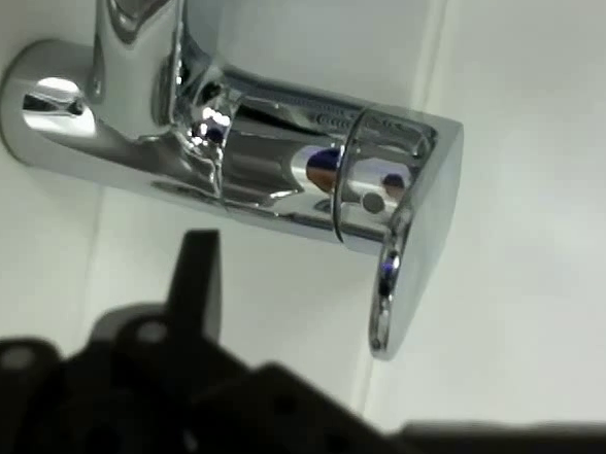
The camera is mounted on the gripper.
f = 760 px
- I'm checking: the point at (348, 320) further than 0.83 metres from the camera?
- No
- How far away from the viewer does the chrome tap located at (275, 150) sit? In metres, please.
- Maybe 0.269 metres.
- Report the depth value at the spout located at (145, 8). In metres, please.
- About 0.229 metres from the camera.
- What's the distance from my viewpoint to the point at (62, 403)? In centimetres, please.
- About 11.0 centimetres from the camera.
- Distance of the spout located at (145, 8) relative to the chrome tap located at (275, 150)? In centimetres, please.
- It's about 6.9 centimetres.
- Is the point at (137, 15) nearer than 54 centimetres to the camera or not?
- Yes
